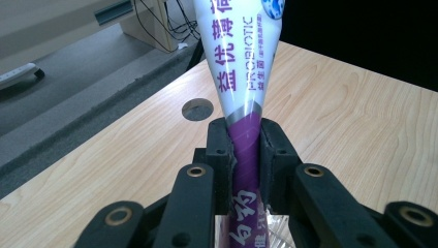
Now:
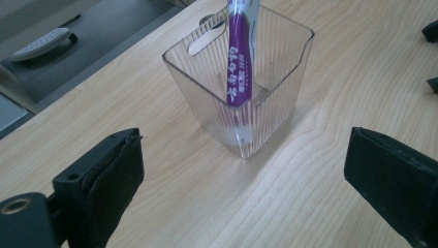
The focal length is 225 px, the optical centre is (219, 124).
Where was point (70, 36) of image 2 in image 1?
[36, 72]
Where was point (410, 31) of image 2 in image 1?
[430, 149]
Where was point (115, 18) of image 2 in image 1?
[90, 55]
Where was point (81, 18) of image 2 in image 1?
[53, 54]
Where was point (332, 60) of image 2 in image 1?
[348, 185]
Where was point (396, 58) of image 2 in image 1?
[425, 189]
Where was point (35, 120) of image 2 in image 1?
out of view
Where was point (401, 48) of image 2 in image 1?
[427, 174]
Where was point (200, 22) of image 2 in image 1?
[184, 107]
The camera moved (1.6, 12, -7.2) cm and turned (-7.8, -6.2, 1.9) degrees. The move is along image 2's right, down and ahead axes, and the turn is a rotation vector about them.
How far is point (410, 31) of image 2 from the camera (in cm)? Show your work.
Match in image 1: (430, 149)
Lens distortion: small
With the camera's turn undone = (430, 149) rotated by (7.8, 6.2, -1.9) degrees = (480, 111)
Disparity in y = 111 - 31 = 80 px
Pixels from centre = 111 - 124 = -13 px
Depth = (focal length * move down - pixels from centre * move ahead) / disparity = (225 * 12 - (-13) * (-7.2)) / 80 = (2700 - 93.6) / 80 = 2606.4 / 80 = 32.6 cm
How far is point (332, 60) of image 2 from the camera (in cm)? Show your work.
Match in image 1: (348, 185)
Lens distortion: small
With the camera's turn undone = (348, 185) rotated by (7.8, 6.2, -1.9) degrees = (380, 151)
Disparity in y = 151 - 60 = 91 px
Pixels from centre = 151 - 124 = 27 px
Depth = (focal length * move down - pixels from centre * move ahead) / disparity = (225 * 12 - 27 * (-7.2)) / 91 = (2700 - (-194.4)) / 91 = 2894.4 / 91 = 31.8 cm
